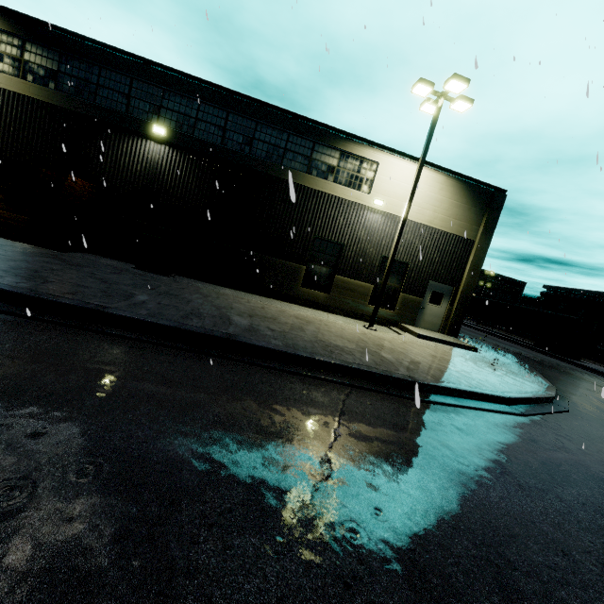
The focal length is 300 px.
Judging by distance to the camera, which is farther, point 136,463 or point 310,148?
point 310,148

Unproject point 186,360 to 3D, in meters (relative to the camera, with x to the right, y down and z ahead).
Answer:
(-1.89, 0.97, 4.95)

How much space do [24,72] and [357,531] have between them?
18079 millimetres

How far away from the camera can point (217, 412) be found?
3.71m

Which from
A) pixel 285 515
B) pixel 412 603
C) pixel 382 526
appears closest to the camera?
pixel 412 603

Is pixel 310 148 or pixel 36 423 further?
pixel 310 148

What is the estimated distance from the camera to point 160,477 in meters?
2.54

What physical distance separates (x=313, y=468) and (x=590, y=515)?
3.72 m

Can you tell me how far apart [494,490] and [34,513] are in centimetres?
464

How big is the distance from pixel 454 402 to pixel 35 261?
10.7 metres

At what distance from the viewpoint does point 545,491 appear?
412 cm

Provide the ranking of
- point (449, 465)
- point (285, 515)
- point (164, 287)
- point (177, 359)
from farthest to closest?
point (164, 287), point (177, 359), point (449, 465), point (285, 515)

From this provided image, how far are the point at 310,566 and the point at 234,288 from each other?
12528 mm

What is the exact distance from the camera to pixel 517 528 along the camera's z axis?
10.5ft

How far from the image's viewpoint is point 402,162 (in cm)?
1409

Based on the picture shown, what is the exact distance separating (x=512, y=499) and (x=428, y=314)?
42.0 feet

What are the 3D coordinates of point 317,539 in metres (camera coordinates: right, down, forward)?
(0.12, 1.87, 2.38)

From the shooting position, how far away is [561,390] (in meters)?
12.0

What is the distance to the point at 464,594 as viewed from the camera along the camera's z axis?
2.28m

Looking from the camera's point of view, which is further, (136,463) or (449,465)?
(449,465)

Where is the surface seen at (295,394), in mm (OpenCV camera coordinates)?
(-99, 1487, 4879)

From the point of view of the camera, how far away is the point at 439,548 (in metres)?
2.64

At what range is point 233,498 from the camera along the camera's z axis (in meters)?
2.53
